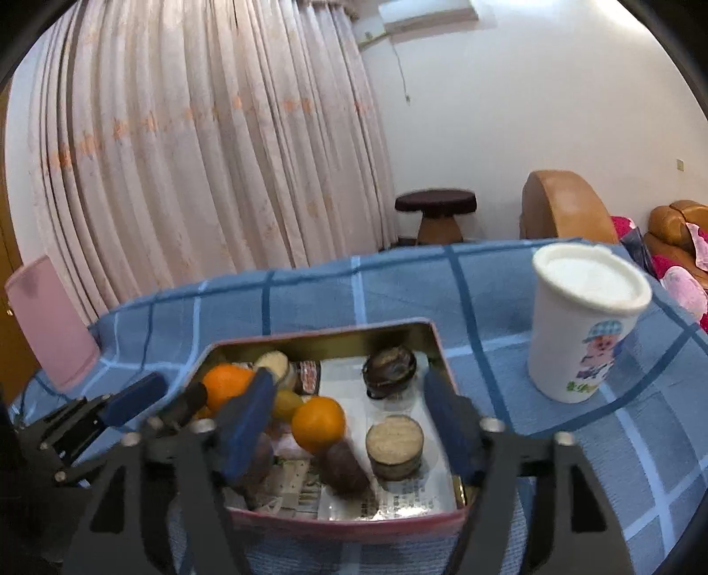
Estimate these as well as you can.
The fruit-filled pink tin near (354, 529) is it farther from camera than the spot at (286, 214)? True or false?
False.

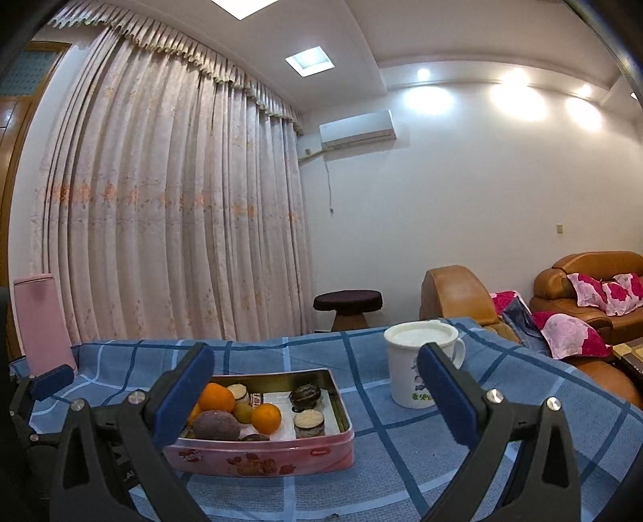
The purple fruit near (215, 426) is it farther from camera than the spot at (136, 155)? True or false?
False.

